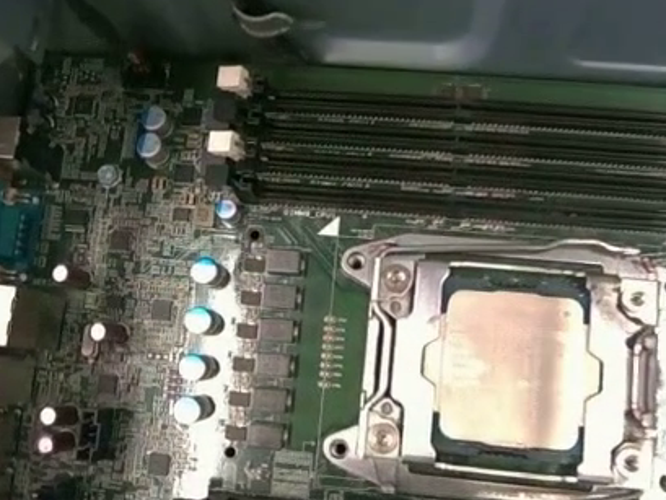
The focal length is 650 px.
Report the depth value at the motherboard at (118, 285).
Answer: Maybe 0.205m.
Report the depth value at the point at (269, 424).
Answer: Maybe 0.187m.
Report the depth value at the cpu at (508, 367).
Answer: Maybe 0.182m.
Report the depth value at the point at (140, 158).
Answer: Maybe 0.213m.
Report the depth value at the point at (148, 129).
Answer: Maybe 0.205m.
